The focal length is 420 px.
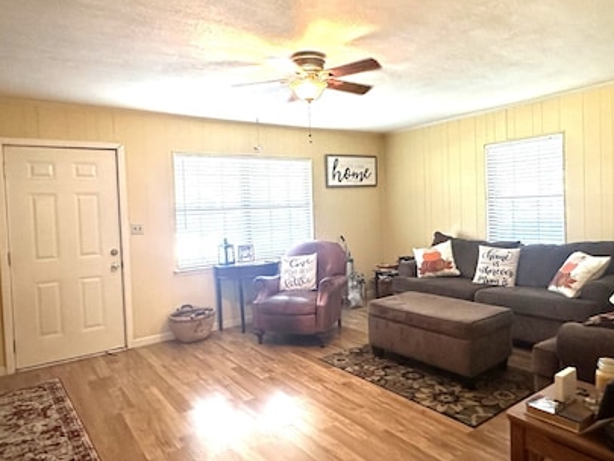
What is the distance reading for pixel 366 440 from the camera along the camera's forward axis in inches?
98.0

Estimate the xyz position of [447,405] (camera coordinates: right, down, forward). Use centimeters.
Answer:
(96, 118, 283)

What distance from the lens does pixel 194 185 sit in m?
4.82

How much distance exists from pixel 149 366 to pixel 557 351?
3.29 metres

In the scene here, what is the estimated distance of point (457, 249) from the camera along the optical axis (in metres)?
4.95

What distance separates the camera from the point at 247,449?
249 centimetres

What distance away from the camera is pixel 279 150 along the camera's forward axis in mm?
5369

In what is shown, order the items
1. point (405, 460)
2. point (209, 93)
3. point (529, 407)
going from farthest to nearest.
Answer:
point (209, 93)
point (405, 460)
point (529, 407)

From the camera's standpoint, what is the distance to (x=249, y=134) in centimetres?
512

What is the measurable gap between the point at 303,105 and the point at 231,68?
1282 mm

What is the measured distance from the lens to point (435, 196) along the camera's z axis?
18.2ft

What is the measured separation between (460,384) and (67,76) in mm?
3748

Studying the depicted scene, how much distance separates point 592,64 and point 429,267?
2539 mm

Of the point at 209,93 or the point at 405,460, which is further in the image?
the point at 209,93

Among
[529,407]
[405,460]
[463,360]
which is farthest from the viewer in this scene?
[463,360]

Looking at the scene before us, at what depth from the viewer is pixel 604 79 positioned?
3648mm

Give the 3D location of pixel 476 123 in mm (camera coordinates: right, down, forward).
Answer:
(2062, -1296, 4948)

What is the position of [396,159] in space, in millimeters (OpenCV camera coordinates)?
(1337, -1050, 6129)

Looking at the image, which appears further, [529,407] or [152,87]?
[152,87]

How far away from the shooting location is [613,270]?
366 cm

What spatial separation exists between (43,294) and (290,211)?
2831mm

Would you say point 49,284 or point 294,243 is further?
point 294,243

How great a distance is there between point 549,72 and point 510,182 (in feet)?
5.15
